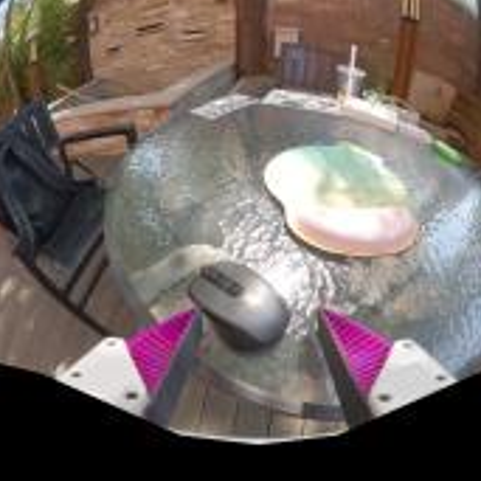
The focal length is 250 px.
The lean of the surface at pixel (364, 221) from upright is 87°.
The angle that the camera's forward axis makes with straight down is 41°.
